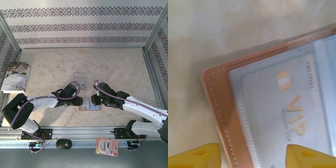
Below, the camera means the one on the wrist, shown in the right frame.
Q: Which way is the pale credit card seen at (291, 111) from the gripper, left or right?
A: Right
